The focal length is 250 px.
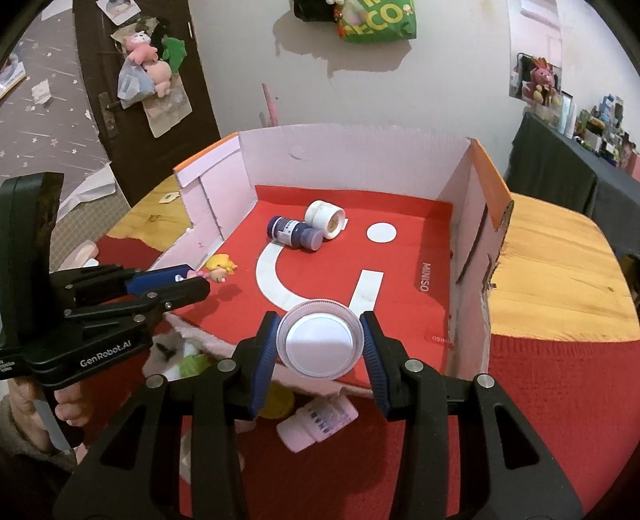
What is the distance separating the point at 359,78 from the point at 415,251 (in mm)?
1086

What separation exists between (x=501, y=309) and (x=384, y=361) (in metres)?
0.17

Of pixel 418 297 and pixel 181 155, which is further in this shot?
pixel 181 155

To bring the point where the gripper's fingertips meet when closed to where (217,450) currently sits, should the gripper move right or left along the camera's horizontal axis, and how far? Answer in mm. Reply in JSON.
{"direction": "left", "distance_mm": 25}

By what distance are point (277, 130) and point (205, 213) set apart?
124 mm

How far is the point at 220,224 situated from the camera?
274 millimetres

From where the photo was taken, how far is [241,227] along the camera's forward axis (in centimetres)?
29.8

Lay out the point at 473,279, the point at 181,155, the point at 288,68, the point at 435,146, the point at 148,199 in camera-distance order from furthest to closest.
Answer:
the point at 181,155 → the point at 288,68 → the point at 148,199 → the point at 435,146 → the point at 473,279

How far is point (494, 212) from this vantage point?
11.7 centimetres

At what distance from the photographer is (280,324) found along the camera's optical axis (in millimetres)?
111

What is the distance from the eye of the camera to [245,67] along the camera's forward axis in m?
1.04

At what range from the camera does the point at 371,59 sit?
2.730 ft

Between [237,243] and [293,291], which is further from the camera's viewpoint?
[237,243]

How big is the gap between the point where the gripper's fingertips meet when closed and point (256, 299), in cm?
10.1

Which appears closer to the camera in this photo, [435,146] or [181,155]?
[435,146]

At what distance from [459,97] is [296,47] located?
0.81 meters

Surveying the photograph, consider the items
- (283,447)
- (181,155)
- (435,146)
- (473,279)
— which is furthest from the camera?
(181,155)

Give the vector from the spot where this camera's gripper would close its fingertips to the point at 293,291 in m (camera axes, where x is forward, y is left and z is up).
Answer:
(0.087, 0.023, 0.006)

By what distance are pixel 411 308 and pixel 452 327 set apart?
38 mm

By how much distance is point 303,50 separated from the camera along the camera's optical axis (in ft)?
2.92

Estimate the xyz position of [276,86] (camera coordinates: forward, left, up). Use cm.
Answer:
(108.6, 22.0, 90.9)

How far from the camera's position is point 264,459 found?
11.8 centimetres

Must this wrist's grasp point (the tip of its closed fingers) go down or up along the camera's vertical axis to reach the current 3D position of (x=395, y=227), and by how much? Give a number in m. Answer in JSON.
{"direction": "up", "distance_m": 0.067}

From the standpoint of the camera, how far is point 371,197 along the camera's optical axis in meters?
0.27

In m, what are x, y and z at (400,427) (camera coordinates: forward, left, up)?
(0.124, -0.053, -0.111)

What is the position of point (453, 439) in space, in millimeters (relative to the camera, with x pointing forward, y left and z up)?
(109, -89, -120)

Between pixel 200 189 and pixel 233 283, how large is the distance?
10.8 cm
